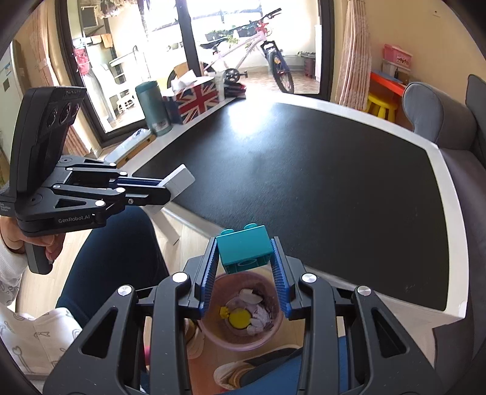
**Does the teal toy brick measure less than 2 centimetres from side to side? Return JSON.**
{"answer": false}

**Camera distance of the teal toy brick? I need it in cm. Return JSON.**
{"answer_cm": 10.6}

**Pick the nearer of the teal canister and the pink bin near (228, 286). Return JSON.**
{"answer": "teal canister"}

